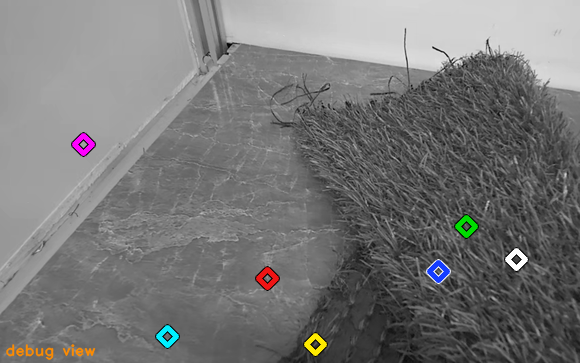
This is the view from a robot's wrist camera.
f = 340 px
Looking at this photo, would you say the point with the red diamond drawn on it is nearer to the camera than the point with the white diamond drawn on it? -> No
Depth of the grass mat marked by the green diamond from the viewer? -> 16.6 centimetres
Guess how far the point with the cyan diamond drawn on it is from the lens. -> 18.5 centimetres
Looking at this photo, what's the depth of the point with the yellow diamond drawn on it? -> 17.2 centimetres
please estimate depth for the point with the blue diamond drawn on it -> 15.0 centimetres
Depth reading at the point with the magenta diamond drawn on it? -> 32.7 centimetres
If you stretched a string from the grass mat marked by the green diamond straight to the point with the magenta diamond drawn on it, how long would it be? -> 31.8 centimetres
